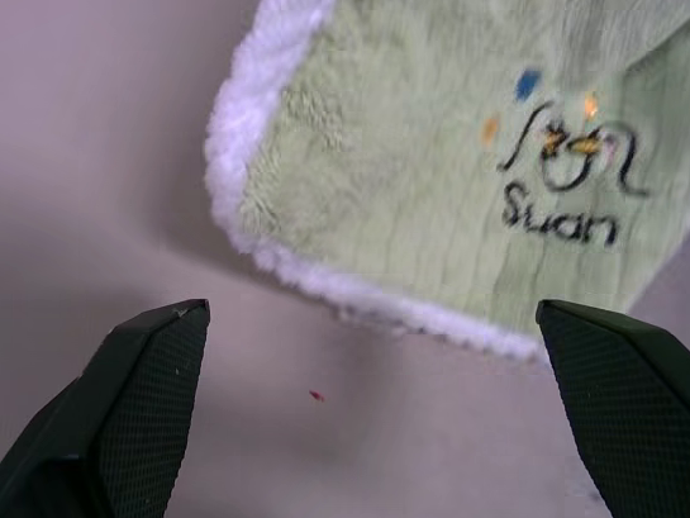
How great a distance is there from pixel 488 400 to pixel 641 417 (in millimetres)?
79

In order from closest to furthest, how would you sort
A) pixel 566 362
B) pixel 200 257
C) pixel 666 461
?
pixel 666 461 → pixel 566 362 → pixel 200 257

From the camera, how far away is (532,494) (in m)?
0.140

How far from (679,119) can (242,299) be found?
5.73 inches

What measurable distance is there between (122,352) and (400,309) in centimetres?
9.3

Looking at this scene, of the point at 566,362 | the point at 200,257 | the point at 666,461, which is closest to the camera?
the point at 666,461

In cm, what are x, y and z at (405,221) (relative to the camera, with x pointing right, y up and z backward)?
(1.8, 1.1, -15.0)

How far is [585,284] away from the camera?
165mm

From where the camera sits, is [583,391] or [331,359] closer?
[583,391]

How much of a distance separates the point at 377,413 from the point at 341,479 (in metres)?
0.021

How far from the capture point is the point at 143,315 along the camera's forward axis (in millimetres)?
86

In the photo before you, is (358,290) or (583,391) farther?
(358,290)

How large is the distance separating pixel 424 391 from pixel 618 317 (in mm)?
67

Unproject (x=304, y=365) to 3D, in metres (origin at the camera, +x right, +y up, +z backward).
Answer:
(-0.011, -0.028, -0.133)

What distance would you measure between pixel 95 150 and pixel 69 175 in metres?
0.011

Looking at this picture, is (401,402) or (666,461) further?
(401,402)

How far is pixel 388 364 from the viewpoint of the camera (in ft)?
0.469

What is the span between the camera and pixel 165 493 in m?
0.076

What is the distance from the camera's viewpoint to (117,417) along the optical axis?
0.203 feet

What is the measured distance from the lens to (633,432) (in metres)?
0.074

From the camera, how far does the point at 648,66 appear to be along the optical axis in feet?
0.529

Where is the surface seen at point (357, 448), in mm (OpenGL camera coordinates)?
(3, -49, -128)

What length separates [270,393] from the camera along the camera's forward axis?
0.408ft
